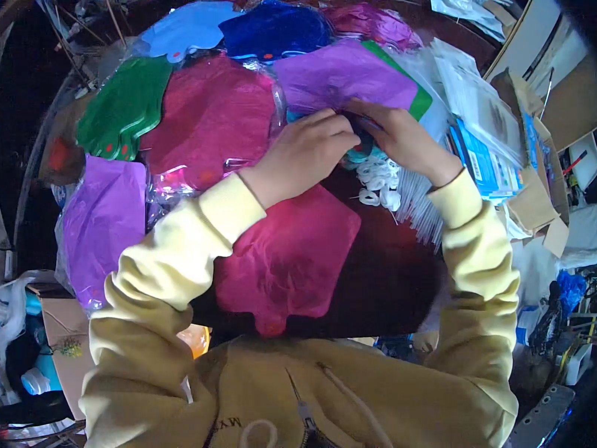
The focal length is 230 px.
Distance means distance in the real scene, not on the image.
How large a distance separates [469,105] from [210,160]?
0.44m

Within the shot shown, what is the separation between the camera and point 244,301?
0.32m

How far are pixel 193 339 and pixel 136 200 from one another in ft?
2.04

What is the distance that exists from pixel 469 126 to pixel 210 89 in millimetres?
447

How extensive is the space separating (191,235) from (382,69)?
1.269 ft

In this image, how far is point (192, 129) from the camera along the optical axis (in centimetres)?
28.9

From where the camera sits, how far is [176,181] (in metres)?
0.27

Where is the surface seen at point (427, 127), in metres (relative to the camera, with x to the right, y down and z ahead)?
(0.219, -0.160, 0.316)

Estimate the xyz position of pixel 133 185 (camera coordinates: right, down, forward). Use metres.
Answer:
(-0.251, -0.059, 0.279)

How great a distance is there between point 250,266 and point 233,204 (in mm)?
132

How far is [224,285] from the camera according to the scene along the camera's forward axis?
31.6cm

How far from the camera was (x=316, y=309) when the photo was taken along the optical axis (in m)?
0.32

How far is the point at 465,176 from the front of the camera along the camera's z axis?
206 millimetres

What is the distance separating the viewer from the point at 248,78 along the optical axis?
329 millimetres

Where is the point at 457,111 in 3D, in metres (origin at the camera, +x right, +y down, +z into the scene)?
(0.273, -0.185, 0.281)

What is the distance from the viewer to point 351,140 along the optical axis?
0.25 meters

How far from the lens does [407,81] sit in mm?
309
